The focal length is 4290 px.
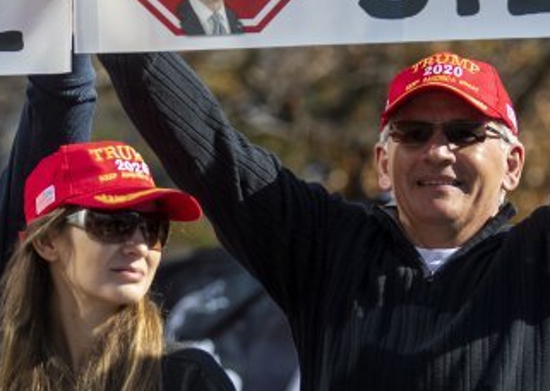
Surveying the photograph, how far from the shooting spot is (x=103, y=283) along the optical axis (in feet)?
27.2

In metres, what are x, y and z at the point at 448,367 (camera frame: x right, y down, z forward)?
(0.32, 0.32, 8.02)

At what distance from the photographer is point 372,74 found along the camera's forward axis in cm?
2360

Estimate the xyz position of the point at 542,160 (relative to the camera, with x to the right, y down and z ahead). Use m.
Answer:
(1.52, -0.20, 24.48)

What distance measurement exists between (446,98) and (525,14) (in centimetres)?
25

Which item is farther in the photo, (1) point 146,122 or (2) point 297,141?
(2) point 297,141

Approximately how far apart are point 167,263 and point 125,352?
784cm

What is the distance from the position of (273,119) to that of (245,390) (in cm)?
910

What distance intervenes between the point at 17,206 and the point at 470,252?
1263 millimetres

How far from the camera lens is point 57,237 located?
8451mm

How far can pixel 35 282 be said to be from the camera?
8.48 meters

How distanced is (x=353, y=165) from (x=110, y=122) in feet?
19.9

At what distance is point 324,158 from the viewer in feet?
77.6

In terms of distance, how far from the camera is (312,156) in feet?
78.8

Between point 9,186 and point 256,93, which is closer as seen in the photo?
point 9,186

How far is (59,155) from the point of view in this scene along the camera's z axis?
28.1 ft

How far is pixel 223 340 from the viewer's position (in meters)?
15.7

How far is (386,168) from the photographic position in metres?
8.66

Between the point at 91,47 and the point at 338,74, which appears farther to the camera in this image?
the point at 338,74

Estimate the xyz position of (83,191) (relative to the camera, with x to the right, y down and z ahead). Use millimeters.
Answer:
(-372, -8, 8320)

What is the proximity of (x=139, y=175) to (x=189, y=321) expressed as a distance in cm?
725
